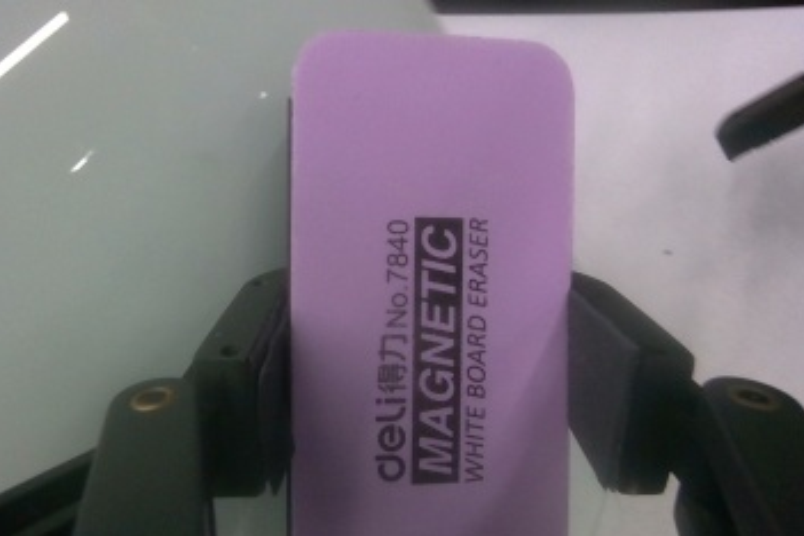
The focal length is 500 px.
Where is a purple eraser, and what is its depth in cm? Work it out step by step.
Pixel: (431, 115)
Edges: (292, 290), (566, 290)
Apparent span = 566 - 292 = 274 px
Real span ≈ 4.5 cm
Depth = focal length × real span / apparent span = 500 × 4.5 / 274 = 8.2 cm
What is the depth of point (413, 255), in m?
0.079
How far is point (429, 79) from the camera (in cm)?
8.0
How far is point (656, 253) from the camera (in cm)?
26.9
